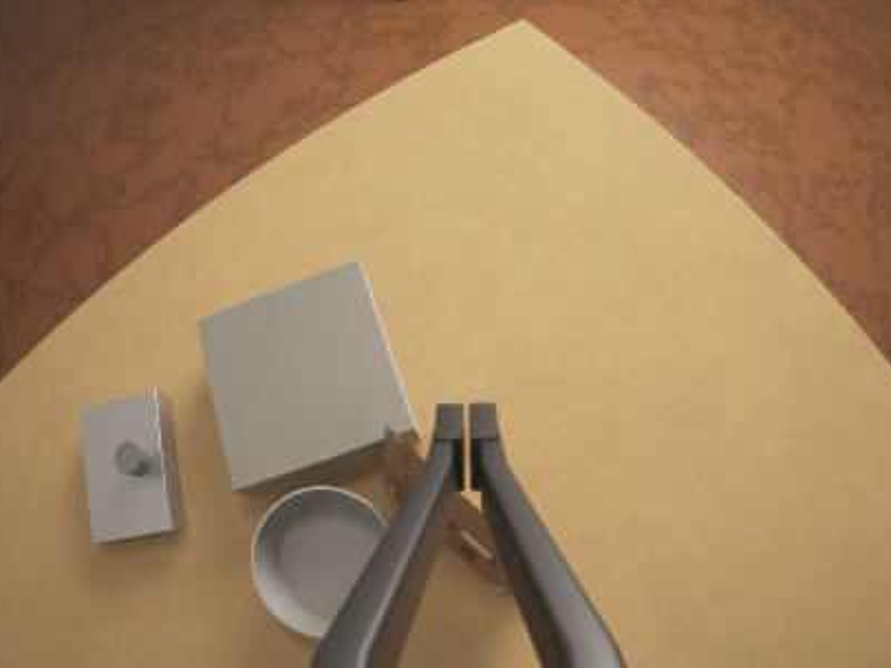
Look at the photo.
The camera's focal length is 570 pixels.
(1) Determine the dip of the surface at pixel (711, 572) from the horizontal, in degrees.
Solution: 0
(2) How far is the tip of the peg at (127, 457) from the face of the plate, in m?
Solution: 0.017
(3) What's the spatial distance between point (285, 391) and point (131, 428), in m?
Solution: 0.129
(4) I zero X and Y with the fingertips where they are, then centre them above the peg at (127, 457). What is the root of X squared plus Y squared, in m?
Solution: 0.232
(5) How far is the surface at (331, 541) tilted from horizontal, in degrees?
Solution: 0
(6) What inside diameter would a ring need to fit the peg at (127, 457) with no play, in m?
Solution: 0.022
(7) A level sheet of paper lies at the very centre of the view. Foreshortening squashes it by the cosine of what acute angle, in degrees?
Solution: 21
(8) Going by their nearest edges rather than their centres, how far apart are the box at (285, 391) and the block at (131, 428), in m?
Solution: 0.049
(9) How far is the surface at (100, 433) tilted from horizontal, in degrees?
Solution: 0
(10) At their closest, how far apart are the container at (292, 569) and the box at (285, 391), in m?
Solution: 0.013
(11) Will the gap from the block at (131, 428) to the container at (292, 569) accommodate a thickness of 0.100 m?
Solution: No.
